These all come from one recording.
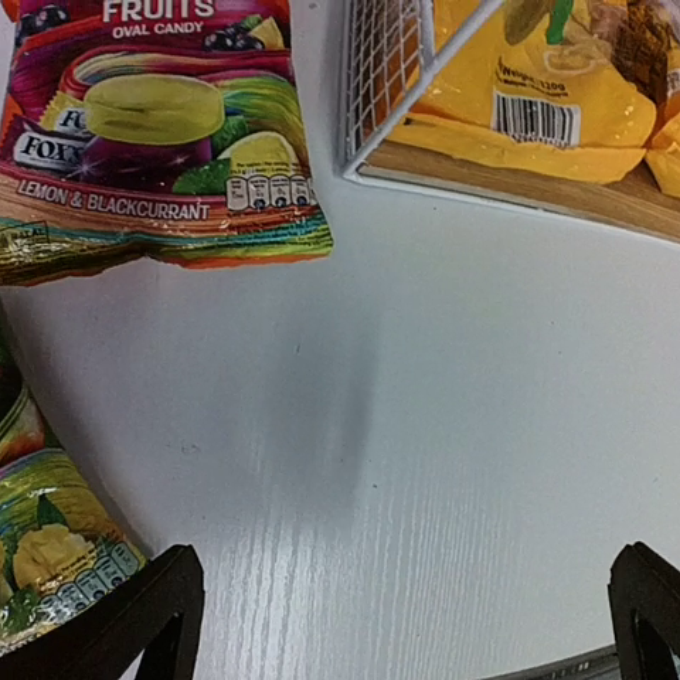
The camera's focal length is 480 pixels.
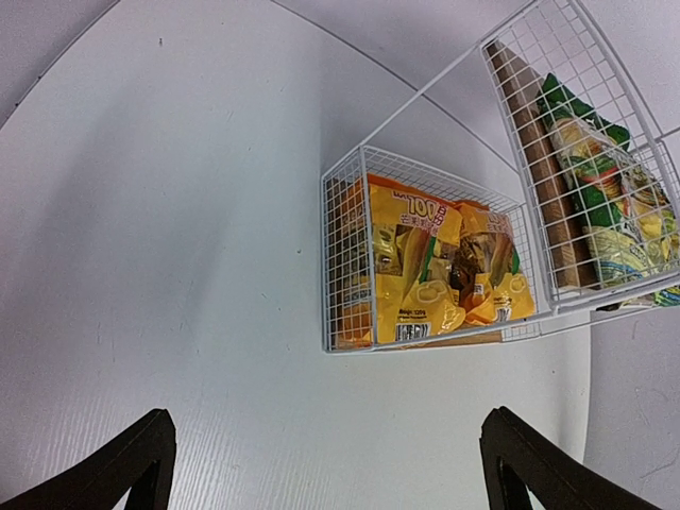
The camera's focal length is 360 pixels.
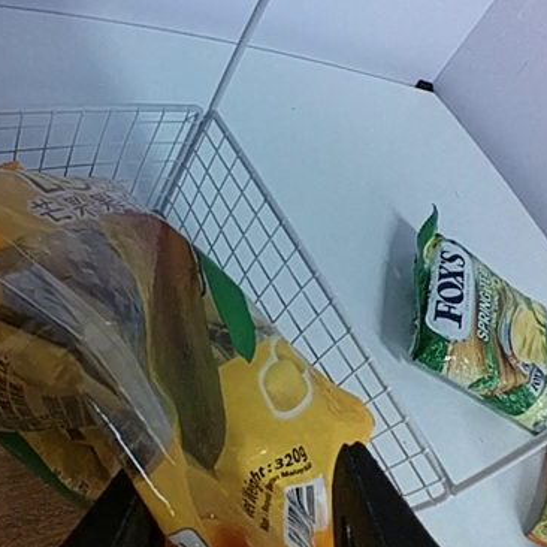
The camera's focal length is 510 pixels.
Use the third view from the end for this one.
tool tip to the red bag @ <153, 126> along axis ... 9.7 cm
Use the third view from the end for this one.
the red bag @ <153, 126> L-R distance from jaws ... Left: 8.9 cm
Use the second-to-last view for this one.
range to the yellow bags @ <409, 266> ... 33.6 cm
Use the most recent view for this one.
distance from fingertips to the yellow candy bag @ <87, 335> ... 4.2 cm
